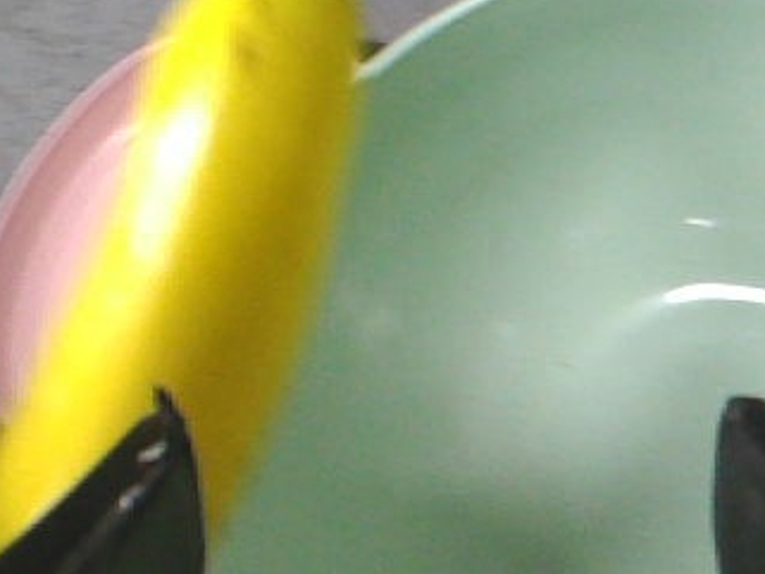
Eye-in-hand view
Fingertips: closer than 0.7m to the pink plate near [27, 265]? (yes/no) Yes.
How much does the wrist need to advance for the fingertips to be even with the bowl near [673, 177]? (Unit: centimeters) About 17.5cm.
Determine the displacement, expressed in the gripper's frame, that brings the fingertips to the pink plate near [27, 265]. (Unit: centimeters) Go 16.6cm left, 13.6cm down and 34.3cm forward.
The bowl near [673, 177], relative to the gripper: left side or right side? Pretty sure it's right.
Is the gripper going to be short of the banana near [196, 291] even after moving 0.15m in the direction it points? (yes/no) No.
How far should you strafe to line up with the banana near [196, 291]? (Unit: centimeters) It comes to 3.8cm left.
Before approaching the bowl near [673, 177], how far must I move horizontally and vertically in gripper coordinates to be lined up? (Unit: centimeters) Move 6.1cm right and 3.4cm down.
